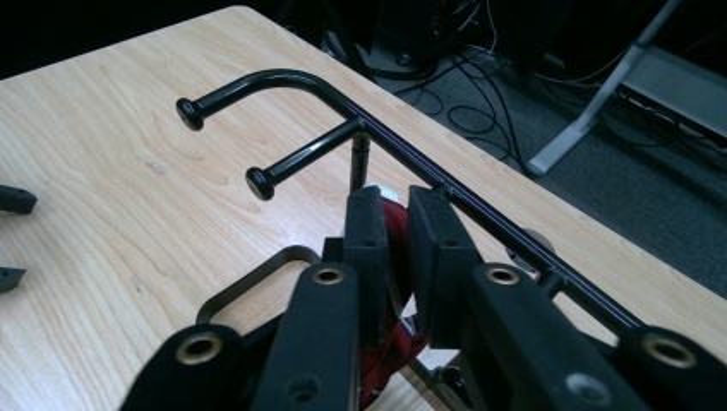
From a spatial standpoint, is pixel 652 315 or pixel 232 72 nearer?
pixel 652 315

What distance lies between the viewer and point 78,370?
252mm

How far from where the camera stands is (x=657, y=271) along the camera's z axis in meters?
0.351

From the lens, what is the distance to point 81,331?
0.879 ft

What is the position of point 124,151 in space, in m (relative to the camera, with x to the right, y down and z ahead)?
(-0.242, -0.055, 0.376)

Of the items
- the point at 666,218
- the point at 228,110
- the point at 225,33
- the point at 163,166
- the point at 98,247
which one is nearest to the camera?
the point at 98,247

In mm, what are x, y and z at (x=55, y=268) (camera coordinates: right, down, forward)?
(-245, 50, 295)

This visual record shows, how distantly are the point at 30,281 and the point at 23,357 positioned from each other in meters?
0.060

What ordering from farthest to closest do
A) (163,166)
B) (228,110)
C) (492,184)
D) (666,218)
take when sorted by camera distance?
1. (666,218)
2. (228,110)
3. (492,184)
4. (163,166)

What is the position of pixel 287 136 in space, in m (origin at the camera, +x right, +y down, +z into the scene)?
(-0.084, -0.077, 0.413)

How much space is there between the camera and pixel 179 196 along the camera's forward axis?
0.349 m

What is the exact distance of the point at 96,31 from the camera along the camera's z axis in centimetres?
78.1

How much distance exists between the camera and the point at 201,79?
45.9 cm

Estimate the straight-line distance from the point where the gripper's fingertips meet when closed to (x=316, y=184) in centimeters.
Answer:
27.0

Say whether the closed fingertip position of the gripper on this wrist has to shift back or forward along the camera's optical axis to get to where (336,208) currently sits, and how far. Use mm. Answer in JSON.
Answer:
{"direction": "forward", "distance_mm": 247}

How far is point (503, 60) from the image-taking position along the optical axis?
181.5 centimetres

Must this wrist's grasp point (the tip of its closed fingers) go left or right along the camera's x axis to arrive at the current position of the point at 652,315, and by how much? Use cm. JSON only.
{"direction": "right", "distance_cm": 24.3}

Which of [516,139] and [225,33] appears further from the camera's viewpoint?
[516,139]

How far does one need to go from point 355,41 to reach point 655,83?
45.04 inches

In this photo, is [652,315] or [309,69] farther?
[309,69]

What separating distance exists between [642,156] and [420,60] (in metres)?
0.980

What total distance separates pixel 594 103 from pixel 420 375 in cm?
147.2

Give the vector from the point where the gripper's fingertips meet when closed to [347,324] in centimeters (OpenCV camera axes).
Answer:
(-1.1, 1.2, -5.4)

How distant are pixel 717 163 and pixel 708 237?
0.448 m

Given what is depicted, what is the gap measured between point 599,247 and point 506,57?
167.3cm

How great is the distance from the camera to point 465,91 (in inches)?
64.19

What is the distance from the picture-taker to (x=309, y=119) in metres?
0.435
